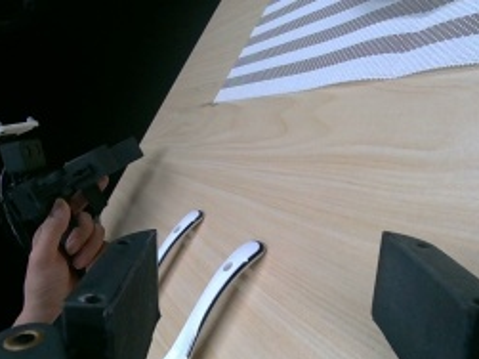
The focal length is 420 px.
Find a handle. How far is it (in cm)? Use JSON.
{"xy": [250, 251], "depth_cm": 21.6}
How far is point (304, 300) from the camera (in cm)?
17.8
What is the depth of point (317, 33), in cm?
28.1
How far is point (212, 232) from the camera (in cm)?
27.4
